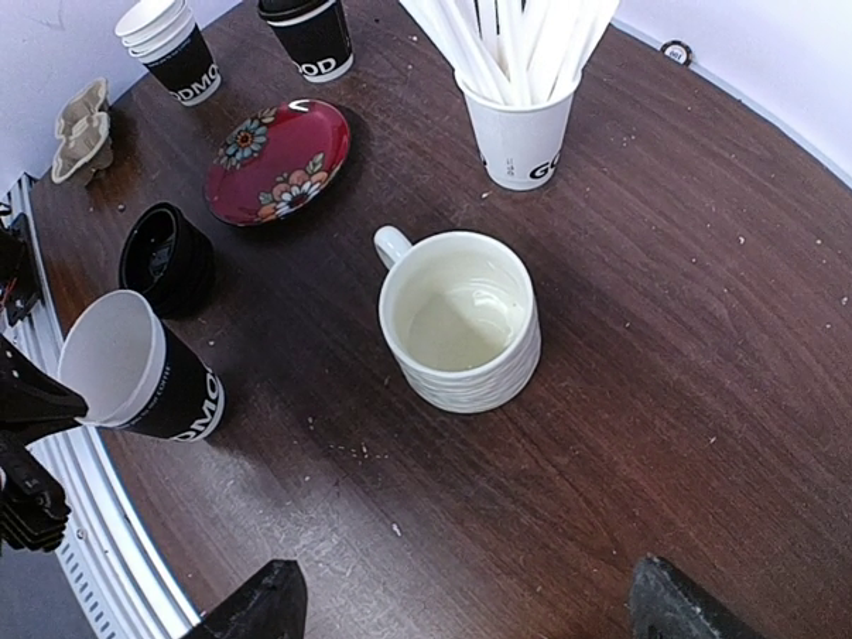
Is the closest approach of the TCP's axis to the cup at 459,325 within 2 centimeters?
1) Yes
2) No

2

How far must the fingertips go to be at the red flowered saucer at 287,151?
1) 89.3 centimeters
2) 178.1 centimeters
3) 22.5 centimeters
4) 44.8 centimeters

4

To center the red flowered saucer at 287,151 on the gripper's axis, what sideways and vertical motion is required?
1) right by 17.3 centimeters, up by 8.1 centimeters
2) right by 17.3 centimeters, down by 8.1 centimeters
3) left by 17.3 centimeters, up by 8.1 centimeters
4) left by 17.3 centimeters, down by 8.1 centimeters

3

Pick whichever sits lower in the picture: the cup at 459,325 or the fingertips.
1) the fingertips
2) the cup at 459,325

1

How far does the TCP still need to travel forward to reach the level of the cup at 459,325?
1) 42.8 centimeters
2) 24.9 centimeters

2

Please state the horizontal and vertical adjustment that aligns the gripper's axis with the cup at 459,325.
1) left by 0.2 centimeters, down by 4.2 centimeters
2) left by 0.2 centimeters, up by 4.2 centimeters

1

